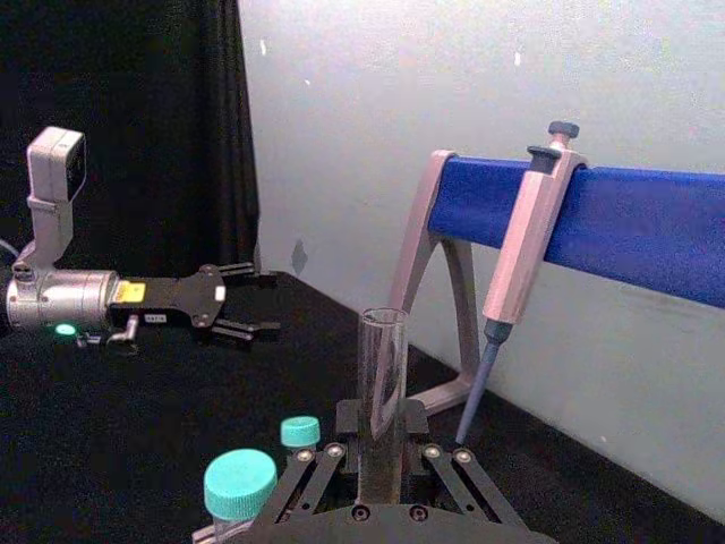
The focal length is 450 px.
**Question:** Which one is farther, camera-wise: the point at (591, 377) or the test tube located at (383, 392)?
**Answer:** point at (591, 377)

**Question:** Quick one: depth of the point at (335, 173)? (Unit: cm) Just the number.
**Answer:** 74.5

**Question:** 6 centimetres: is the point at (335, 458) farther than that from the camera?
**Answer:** Yep.

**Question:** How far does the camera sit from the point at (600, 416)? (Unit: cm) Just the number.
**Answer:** 41.8

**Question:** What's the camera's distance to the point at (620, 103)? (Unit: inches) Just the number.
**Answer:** 14.4

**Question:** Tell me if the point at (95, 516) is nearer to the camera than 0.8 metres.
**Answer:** Yep.

